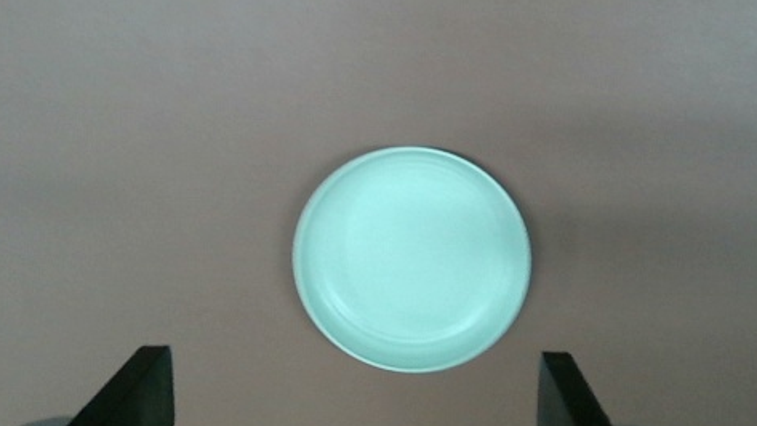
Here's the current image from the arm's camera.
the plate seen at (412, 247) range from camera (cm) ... 55
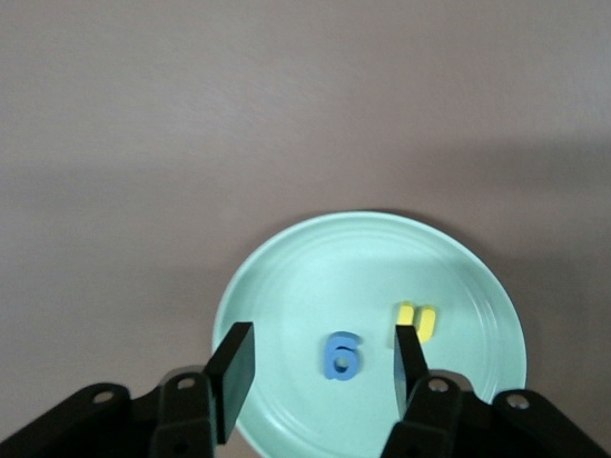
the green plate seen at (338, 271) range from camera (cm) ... 29
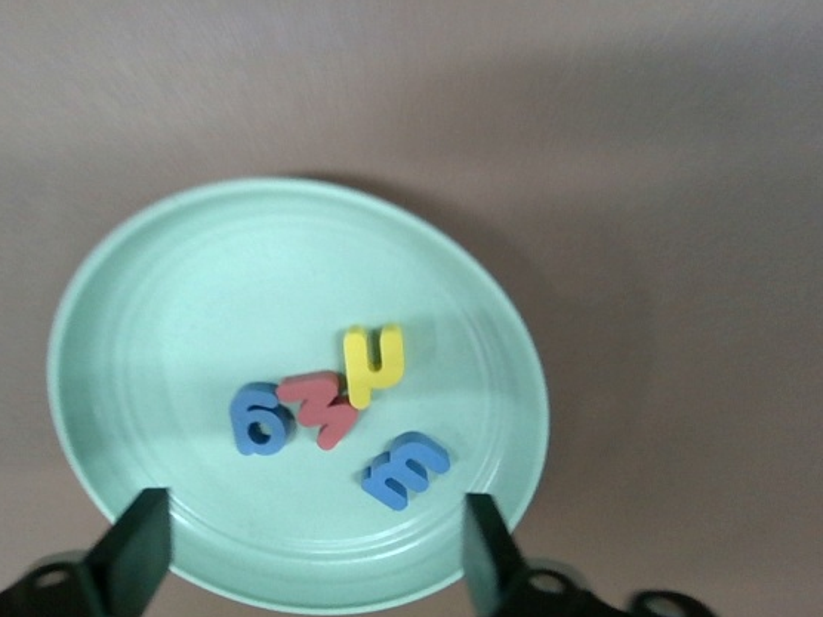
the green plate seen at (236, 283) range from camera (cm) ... 23
